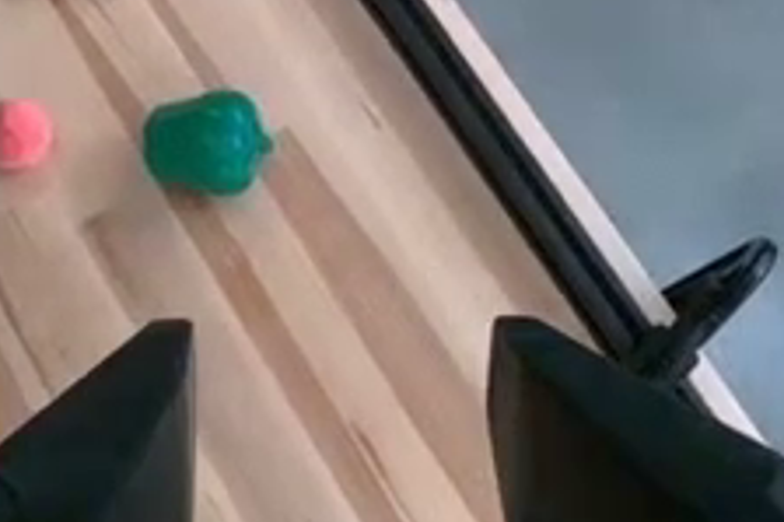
1. the green pepper near <208, 145> how wide
approx. 58 millimeters
